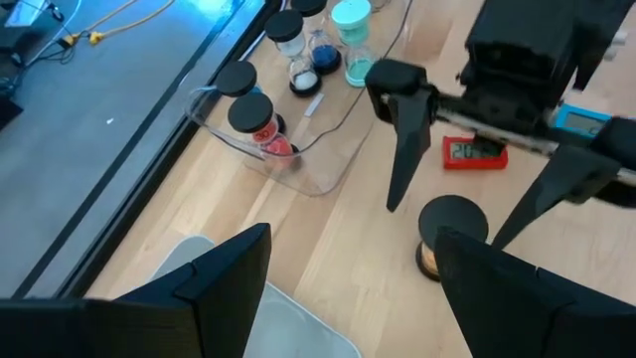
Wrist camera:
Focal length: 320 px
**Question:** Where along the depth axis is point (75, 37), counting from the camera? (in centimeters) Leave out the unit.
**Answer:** 241.3

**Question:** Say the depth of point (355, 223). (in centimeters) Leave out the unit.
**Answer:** 34.7

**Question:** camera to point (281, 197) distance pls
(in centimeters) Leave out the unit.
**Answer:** 38.3

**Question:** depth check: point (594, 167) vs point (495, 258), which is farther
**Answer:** point (594, 167)

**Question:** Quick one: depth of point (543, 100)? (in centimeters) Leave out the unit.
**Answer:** 19.3

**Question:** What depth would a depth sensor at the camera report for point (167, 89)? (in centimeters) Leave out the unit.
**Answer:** 190.4

